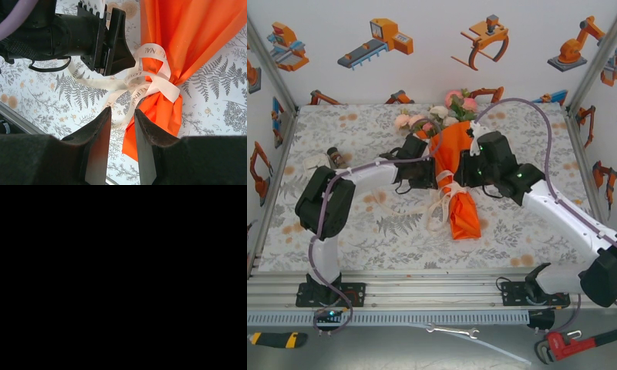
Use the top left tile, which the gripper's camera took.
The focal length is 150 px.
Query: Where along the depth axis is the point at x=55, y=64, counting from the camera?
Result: 41.4 cm or so.
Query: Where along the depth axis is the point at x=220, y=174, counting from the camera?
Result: 3.0 cm or so.
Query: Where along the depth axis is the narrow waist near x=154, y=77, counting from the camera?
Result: 25.8 cm or so.
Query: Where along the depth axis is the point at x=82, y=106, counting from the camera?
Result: 38.8 cm or so.
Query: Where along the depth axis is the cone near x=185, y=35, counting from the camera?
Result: 23.0 cm or so.
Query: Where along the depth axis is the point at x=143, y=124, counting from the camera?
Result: 9.9 cm or so.
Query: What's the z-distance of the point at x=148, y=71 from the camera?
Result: Its depth is about 28.2 cm.
